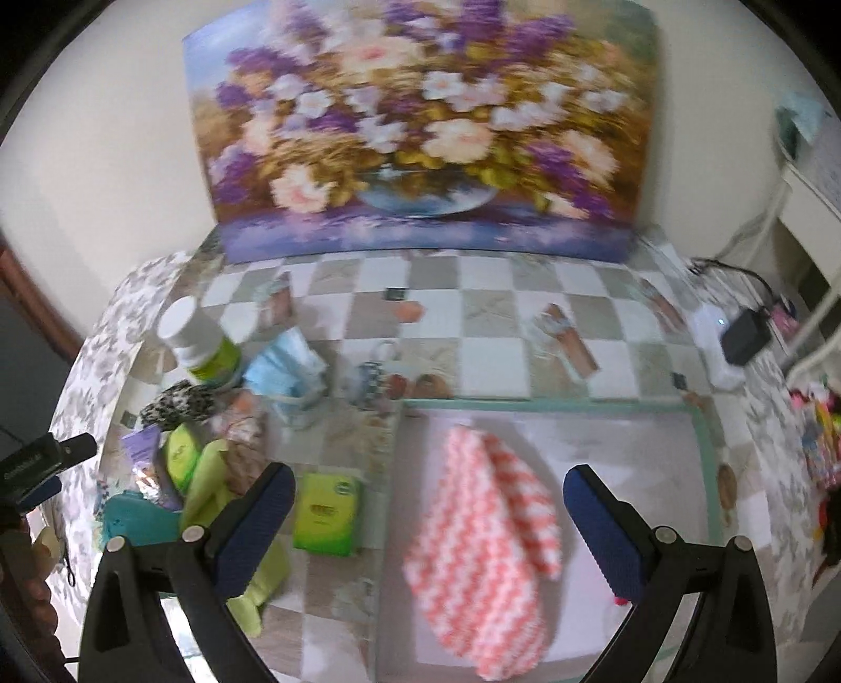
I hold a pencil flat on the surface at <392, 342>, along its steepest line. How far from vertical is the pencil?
about 90 deg
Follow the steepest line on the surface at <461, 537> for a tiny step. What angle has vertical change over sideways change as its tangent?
about 14 deg
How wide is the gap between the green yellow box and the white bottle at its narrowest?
about 5.5 inches
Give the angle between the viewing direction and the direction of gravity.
about 36 deg
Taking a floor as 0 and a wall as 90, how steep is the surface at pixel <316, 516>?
about 0 deg
